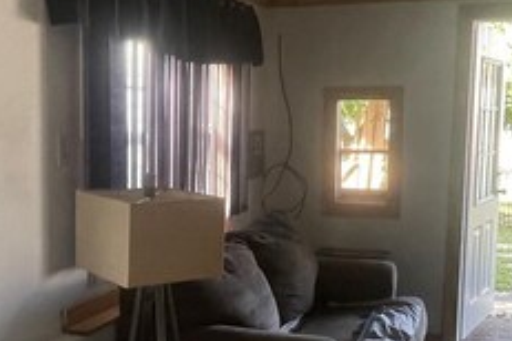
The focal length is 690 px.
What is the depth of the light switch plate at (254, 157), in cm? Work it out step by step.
Edges: (256, 129), (255, 178)
Physical size ≈ 31.6 cm
Apparent size = √((256 − 255)² + (178 − 129)²) = 49 px
Distance = focal length × physical size / apparent size = 690 × 31.6 / 49 = 445.0 cm
